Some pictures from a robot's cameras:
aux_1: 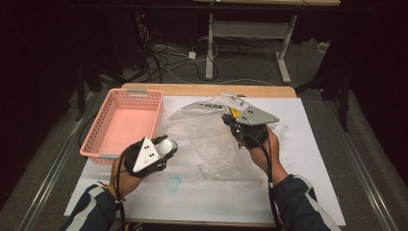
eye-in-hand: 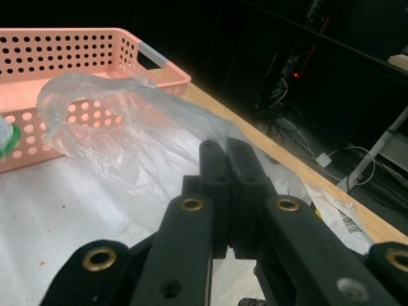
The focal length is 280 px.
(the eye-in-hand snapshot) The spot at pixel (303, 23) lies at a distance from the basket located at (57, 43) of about 1753 millimetres.
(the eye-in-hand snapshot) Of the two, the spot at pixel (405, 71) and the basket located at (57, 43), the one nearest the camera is the basket located at (57, 43).
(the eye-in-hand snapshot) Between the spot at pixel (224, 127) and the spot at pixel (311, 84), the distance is 1976 millimetres.
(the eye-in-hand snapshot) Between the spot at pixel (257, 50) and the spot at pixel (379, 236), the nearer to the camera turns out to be the spot at pixel (379, 236).
